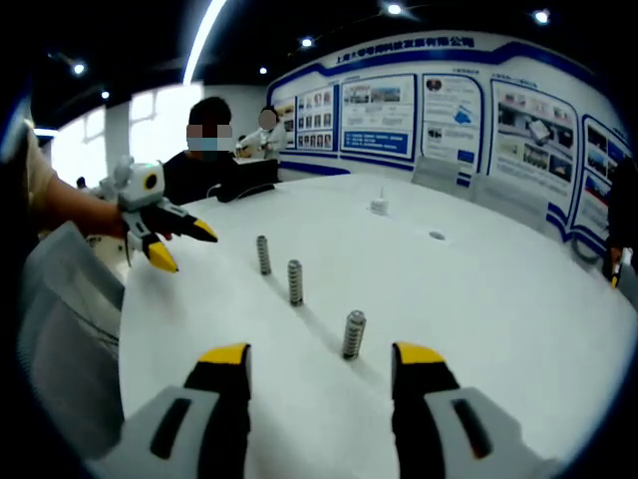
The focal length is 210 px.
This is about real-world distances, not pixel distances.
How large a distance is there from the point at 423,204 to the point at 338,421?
69.3 cm

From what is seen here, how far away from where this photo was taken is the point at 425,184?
177.5cm

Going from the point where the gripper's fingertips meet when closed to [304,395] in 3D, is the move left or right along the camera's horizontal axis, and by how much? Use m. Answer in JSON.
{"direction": "left", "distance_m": 0.019}

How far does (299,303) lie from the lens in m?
0.241

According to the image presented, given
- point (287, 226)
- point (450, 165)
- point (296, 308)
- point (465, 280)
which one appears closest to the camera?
point (296, 308)

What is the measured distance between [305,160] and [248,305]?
12.072 ft

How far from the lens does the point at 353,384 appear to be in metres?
0.153

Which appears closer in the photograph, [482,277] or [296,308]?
[296,308]

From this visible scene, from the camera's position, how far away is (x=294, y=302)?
240mm

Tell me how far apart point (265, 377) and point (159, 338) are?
140 mm

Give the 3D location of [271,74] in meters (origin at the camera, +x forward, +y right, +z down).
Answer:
(3.565, -1.186, -4.024)

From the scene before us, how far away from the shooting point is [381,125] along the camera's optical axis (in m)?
2.170

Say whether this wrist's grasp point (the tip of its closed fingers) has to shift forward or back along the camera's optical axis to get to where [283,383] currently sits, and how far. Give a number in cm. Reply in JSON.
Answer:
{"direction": "forward", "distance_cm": 2.7}

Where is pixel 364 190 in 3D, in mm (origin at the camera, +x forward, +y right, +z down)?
(777, 161, -218)

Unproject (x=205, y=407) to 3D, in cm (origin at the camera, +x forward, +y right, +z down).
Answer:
(4.7, -3.9, 5.4)

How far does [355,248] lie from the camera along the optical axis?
0.368m

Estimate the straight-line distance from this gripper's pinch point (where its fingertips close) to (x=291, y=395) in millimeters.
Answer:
72

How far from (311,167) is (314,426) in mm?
3672

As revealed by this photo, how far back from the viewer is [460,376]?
0.468 feet

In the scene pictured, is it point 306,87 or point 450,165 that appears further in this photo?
point 306,87

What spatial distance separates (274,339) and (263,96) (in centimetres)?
541.6

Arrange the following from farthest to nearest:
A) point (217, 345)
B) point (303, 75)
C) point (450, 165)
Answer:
1. point (303, 75)
2. point (450, 165)
3. point (217, 345)

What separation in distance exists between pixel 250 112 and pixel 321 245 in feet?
16.306

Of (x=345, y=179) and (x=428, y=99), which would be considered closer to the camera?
(x=345, y=179)

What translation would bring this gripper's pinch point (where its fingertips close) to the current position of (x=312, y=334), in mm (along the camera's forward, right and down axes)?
(79, -14, 30)

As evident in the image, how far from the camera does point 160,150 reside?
2.886 meters

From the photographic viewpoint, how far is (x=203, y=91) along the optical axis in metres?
2.952
